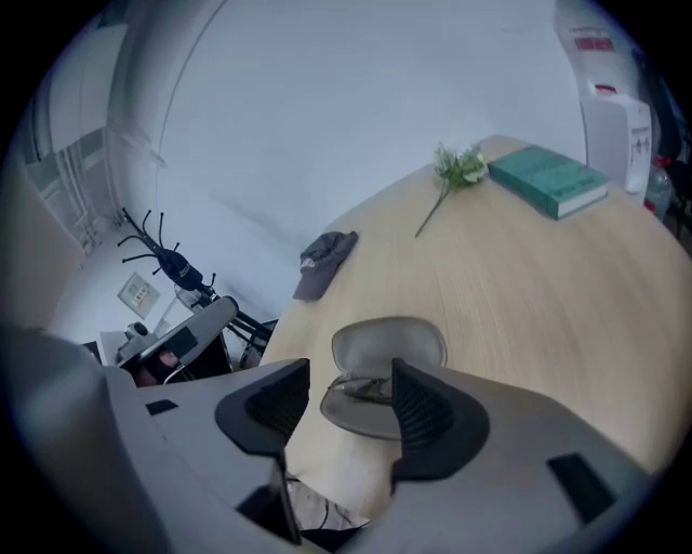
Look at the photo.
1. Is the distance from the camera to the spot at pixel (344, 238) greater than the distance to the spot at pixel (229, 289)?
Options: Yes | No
No
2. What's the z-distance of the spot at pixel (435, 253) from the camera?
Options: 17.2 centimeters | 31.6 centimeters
31.6 centimeters
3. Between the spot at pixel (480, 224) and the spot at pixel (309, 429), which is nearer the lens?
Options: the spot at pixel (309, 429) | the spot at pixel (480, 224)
the spot at pixel (309, 429)
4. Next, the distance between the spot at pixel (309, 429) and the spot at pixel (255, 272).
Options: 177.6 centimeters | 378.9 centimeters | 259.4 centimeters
177.6 centimeters
